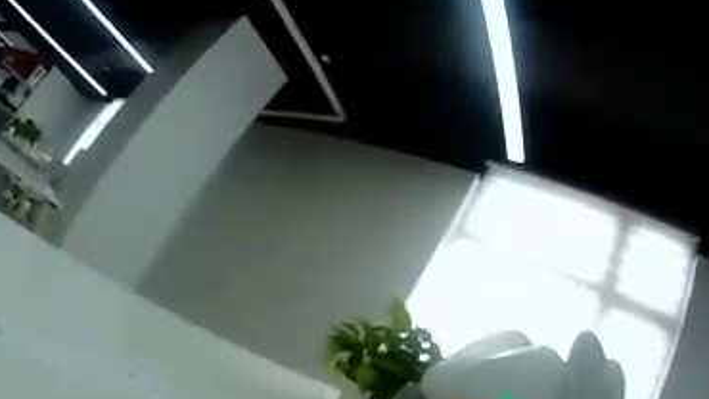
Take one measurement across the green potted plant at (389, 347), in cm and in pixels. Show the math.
Real size ≈ 25.4 cm
Opposite edges: (339, 375), (425, 328)
Apparent size = √((425 − 339)² + (375 − 328)²) = 98 px
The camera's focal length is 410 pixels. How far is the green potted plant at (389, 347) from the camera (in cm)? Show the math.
Distance from the camera = focal length × real size ÷ apparent size = 410 × 25.4 ÷ 98 = 106.3 cm
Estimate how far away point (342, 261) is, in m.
2.802
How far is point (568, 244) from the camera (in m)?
2.431
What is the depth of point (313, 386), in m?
1.480
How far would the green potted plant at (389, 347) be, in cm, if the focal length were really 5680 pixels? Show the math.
Distance from the camera = focal length × real size ÷ apparent size = 5680 × 25.4 ÷ 98 = 1472.2 cm
